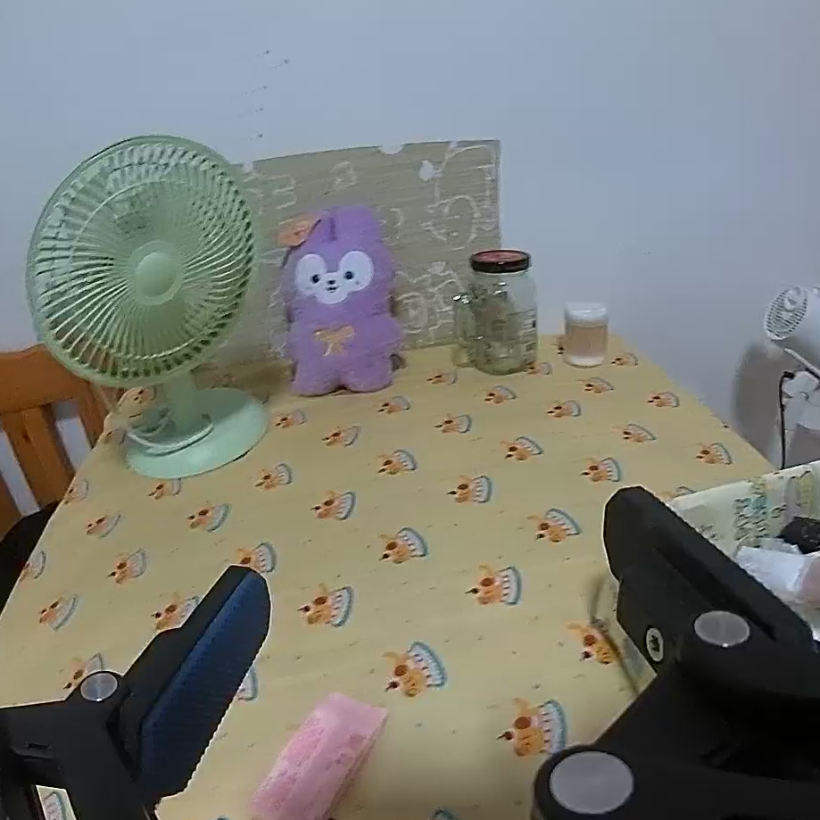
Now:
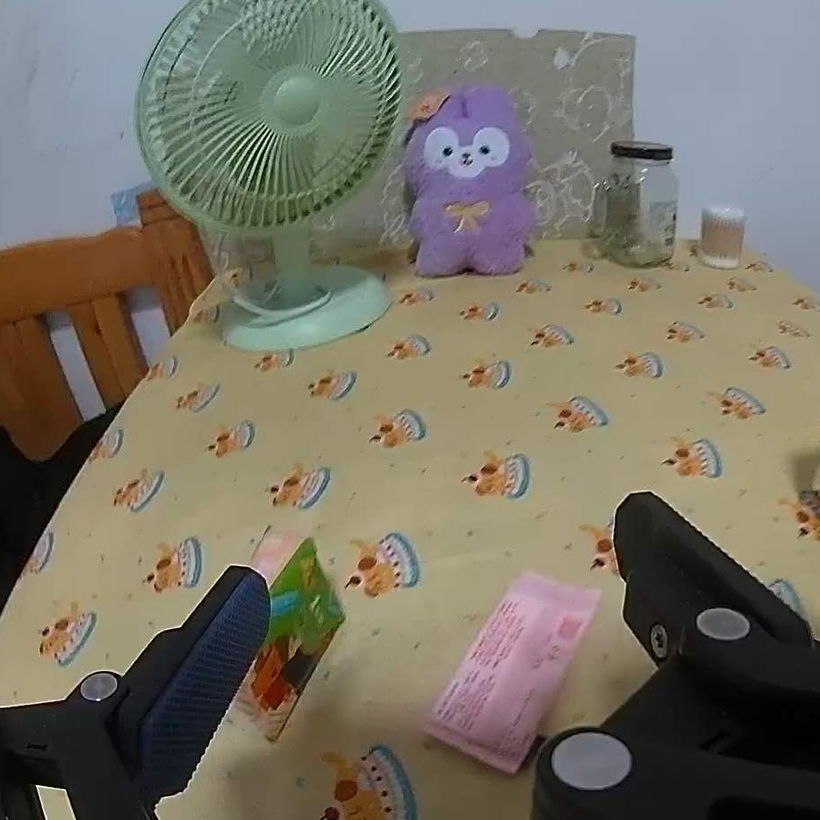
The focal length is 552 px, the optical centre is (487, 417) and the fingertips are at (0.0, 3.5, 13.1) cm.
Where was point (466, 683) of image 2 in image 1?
[278, 777]
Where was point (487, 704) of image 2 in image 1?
[291, 793]
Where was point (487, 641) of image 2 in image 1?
[294, 747]
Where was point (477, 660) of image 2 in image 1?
[287, 761]
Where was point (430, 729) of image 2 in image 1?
[253, 809]
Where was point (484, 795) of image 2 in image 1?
out of view
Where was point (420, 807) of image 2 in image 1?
out of view
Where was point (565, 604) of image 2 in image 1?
[356, 721]
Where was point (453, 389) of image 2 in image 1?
[304, 521]
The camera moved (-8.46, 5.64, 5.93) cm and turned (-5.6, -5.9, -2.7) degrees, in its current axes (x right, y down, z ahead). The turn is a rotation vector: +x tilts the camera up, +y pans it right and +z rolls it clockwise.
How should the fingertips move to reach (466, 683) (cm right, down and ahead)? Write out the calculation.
In image 1: (278, 777)
Lens distortion: too large to triangulate
Depth by eye ≈ 19.6 cm
Right of the camera ≈ -0.8 cm
Down from the camera ≈ 10.3 cm
From the fingertips = (right, down, depth) - fingertips = (-0.8, 10.3, 19.6) - (0.0, 3.5, 13.1) = (-0.8, 6.8, 6.5) cm
Between the fingers? no
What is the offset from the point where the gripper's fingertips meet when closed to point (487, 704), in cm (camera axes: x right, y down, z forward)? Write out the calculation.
In image 1: (291, 793)
Lens distortion: too large to triangulate
Depth by eye ≈ 18.8 cm
Right of the camera ≈ 0.0 cm
Down from the camera ≈ 10.8 cm
From the fingertips = (right, down, depth) - fingertips = (0.0, 10.8, 18.8) - (0.0, 3.5, 13.1) = (0.0, 7.3, 5.7) cm
Between the fingers? no
